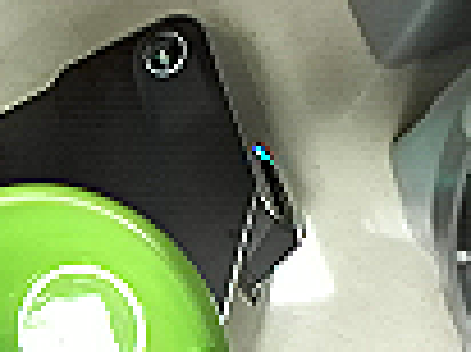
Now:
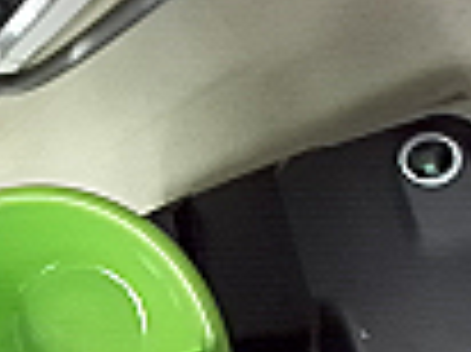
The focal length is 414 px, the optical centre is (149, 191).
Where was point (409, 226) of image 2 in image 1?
[149, 114]
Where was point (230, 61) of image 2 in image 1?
[40, 9]
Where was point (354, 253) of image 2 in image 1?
[108, 145]
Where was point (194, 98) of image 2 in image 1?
[5, 45]
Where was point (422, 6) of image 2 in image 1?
out of view
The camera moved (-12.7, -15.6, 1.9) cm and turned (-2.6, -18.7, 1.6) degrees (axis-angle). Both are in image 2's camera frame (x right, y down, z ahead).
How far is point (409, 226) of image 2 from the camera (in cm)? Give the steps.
In image 1: (149, 114)
Lens distortion: small
With the camera's turn undone = (149, 114) rotated by (2.6, 18.7, -1.6) degrees = (287, 87)
Shift in y = 87 − 226 = -139 px
Pixels from centre = 87 − 191 = -104 px
Depth = (focal length × move down − pixels from centre × move ahead) ÷ shift = (414 × (-15.6) − (-104) × 1.9) ÷ (-139) = (-6458.4 − (-197.6)) ÷ (-139) = -6260.8 ÷ (-139) = 45.0 cm
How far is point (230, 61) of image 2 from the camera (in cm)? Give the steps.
In image 1: (40, 9)
Lens distortion: small
With the camera's turn undone = (40, 9) rotated by (2.6, 18.7, -1.6) degrees = (172, -6)
Shift in y = -6 − 61 = -67 px
Pixels from centre = -6 − 191 = -197 px
Depth = (focal length × move down − pixels from centre × move ahead) ÷ shift = (414 × (-15.6) − (-197) × 1.9) ÷ (-67) = (-6458.4 − (-374.3)) ÷ (-67) = -6084.1 ÷ (-67) = 90.8 cm
